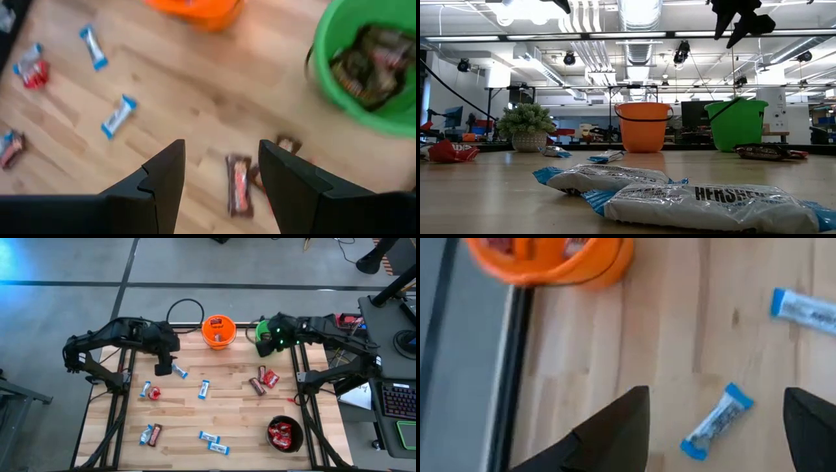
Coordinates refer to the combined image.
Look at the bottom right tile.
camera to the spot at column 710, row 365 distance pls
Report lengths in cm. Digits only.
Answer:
41.3
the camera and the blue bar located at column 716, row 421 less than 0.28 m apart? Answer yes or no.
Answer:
No.
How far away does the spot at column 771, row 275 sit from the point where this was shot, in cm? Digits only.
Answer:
39.6
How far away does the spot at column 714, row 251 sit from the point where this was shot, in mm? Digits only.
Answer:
425
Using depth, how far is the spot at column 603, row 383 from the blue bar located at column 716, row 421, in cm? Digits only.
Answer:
15.1
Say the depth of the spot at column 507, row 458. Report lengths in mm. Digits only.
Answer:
498
